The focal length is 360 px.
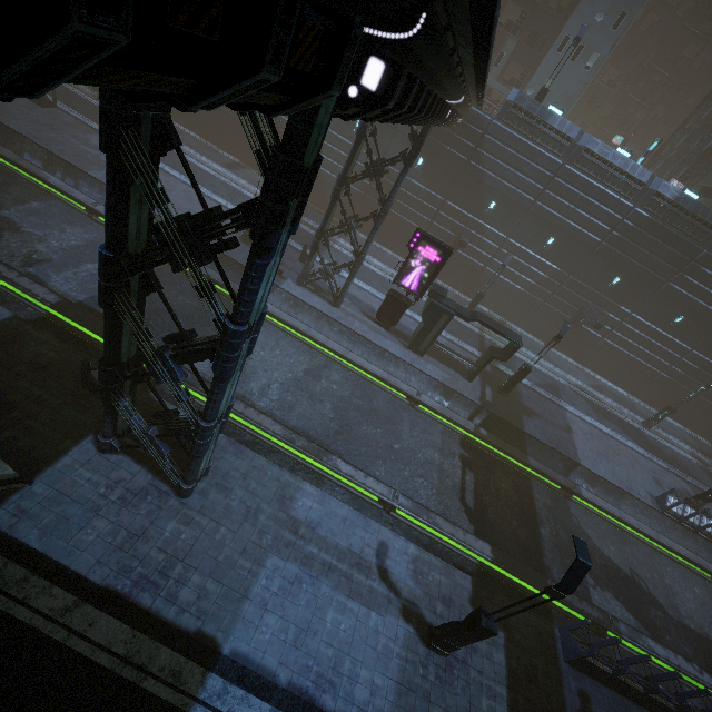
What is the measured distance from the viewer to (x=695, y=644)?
1633cm

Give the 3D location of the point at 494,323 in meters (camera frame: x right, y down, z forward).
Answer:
(7.87, -1.86, 20.22)

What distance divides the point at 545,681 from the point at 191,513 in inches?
475

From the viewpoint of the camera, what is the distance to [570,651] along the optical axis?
11805 millimetres

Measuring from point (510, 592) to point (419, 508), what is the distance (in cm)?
467

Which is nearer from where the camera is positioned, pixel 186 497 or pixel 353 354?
pixel 186 497

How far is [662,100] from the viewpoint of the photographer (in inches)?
1928

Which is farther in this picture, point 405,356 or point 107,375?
point 405,356

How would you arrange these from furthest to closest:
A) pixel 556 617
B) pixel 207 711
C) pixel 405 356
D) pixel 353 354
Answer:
pixel 405 356 → pixel 353 354 → pixel 556 617 → pixel 207 711

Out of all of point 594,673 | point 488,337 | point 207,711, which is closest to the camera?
point 207,711

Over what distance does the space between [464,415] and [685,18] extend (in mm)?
62561

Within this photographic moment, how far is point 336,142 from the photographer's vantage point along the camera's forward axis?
28.9 meters

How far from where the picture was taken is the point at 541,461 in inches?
816

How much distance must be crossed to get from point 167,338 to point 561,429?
23238mm

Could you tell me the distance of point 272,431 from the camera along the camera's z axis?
44.9 feet

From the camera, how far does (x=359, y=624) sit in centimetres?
998

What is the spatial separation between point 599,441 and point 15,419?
97.0ft

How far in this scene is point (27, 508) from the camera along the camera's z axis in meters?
8.64

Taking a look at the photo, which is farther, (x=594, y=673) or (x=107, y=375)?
(x=594, y=673)

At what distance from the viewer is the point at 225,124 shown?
1211 inches

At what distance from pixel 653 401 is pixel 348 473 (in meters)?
33.6

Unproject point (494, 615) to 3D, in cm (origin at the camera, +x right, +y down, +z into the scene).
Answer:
(358, 671, 920)

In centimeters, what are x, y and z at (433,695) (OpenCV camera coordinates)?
(207, 911, 955)
